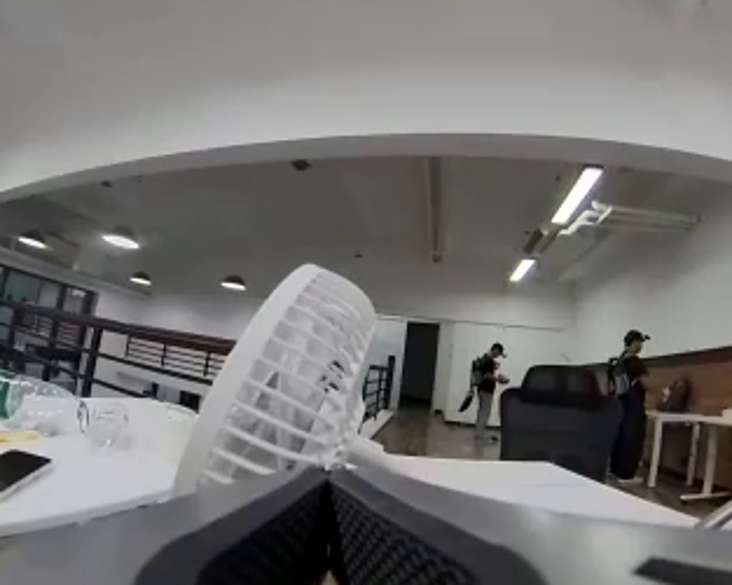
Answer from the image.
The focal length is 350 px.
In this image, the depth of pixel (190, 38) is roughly 7.2 ft.
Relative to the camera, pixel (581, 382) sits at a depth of 4.5 ft.
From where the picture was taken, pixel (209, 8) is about 7.1 ft away.
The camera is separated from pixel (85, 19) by 6.8 ft.
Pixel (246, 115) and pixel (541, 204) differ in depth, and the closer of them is pixel (246, 115).
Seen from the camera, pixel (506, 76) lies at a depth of 5.4 ft.
